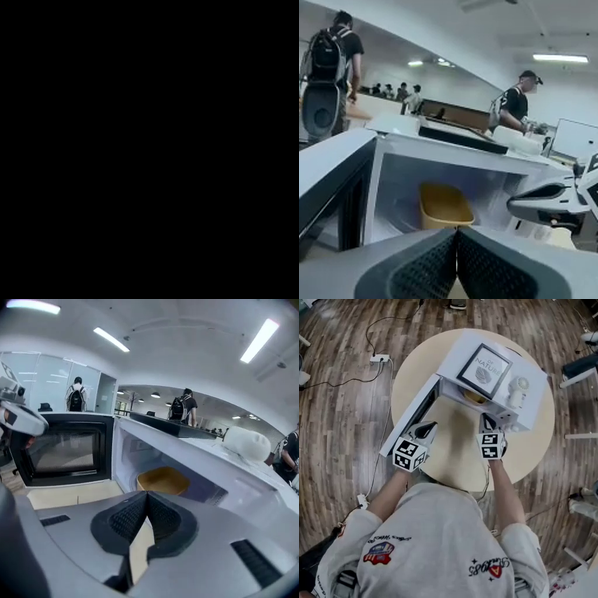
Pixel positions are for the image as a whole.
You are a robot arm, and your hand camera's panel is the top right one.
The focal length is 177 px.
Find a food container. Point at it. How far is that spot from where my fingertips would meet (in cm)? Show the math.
Where the fingertips would meet: pixel (469, 219), depth ≈ 11.0 cm
Food container: pixel (445, 205), depth ≈ 45.8 cm
Forward = object depth − fingertip depth = 45.8 − 11.0 = 34.8 cm
Right of the fingertips ≈ -4.2 cm
Down from the fingertips ≈ 13.0 cm
Distance = √(forward² + right² + down²) = √(34.8² + (-4.2)² + 13.0²) = 37.4 cm
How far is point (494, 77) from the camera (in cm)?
472.9
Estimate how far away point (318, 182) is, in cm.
8.5
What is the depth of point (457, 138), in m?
0.279
